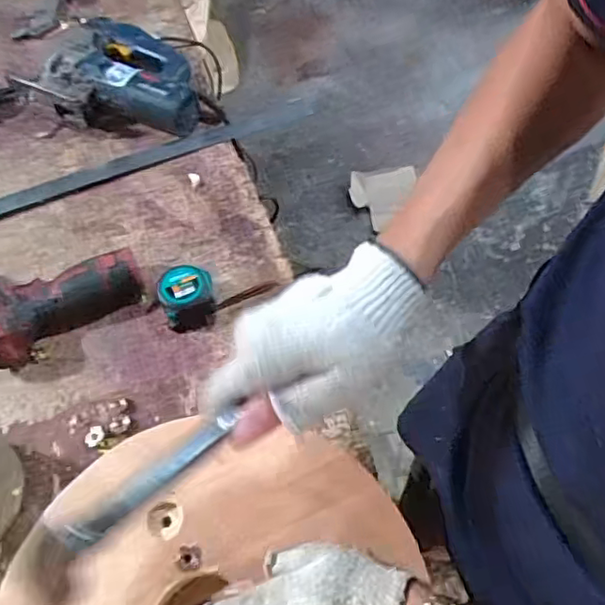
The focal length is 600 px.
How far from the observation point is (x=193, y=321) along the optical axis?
0.682 meters

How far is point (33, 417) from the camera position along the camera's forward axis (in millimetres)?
647

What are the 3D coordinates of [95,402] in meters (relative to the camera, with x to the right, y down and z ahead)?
(-0.222, 0.106, 0.648)

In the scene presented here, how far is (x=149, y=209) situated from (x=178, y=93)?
0.523 ft

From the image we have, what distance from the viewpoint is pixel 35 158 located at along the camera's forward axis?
816 millimetres

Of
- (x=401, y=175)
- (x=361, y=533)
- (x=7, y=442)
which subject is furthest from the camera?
(x=401, y=175)

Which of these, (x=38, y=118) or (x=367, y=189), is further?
(x=367, y=189)

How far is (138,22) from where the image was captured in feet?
3.107

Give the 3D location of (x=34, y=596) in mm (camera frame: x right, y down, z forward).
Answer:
(-119, 130, 274)

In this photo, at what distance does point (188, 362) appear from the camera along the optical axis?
66.2cm

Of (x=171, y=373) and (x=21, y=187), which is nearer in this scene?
(x=171, y=373)

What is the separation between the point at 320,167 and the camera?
1.692 meters

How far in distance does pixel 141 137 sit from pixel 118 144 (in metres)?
0.032

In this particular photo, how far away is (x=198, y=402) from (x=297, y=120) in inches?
52.21

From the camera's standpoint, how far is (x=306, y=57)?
1878mm

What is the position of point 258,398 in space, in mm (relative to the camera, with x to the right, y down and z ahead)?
(-24, 53, 338)

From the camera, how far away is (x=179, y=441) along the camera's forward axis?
51.1 cm

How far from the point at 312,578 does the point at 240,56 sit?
5.766 feet

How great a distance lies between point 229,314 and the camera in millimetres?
685

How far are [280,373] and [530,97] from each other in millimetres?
230

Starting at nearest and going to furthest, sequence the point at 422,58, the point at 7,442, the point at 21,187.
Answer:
the point at 7,442 → the point at 21,187 → the point at 422,58

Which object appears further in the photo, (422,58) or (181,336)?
(422,58)

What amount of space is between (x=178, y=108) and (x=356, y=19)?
53.07 inches
